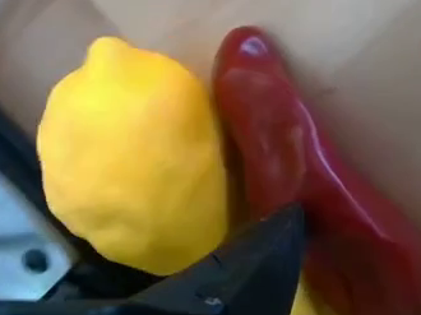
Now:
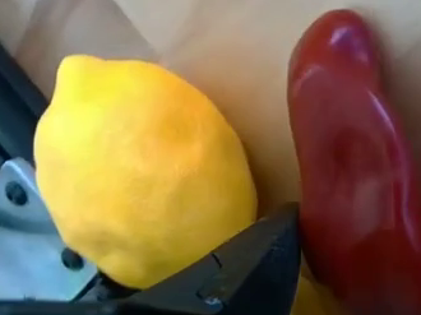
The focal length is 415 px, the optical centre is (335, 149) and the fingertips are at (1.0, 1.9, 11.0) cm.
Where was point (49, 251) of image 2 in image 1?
[3, 259]
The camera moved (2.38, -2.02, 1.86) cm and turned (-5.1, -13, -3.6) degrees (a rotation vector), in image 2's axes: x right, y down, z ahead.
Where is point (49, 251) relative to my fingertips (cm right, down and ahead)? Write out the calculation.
Match in image 1: (3, 259)
Lens distortion: small
Without the rotation = (3, 259) rotated by (5.1, 13, 3.6) degrees = (135, 193)
Parallax in x = 135 - 49 = 86 px
Pixels from centre = 135 - 335 = -200 px
Depth = (focal length * move right - pixels from centre * move ahead) / parallax = (415 * 2.38 - (-200) * 1.86) / 86 = (987.7 - (-372)) / 86 = 1359.7 / 86 = 15.8 cm
Right of the camera ≈ -11.1 cm
Down from the camera ≈ 3.9 cm
Offset = (right, down, depth) - fingertips = (-11.1, 3.9, 15.8) - (1.0, 1.9, 11.0) = (-12.1, 2.0, 4.8) cm
Would closing now pinch that exact spot? no
